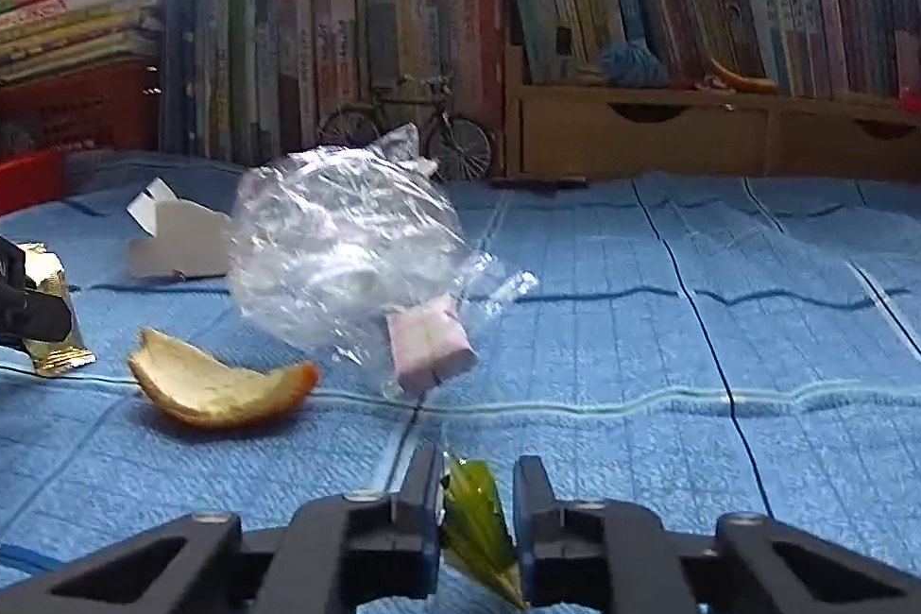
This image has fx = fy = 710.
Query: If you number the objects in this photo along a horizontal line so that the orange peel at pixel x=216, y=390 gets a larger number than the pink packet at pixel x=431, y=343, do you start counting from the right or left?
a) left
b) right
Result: b) right
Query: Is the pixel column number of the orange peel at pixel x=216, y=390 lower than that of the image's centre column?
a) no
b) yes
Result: b) yes
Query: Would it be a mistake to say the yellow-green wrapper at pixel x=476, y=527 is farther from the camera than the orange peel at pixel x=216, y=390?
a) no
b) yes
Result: b) yes
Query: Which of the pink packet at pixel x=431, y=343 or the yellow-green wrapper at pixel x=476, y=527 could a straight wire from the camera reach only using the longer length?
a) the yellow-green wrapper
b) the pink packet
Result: b) the pink packet
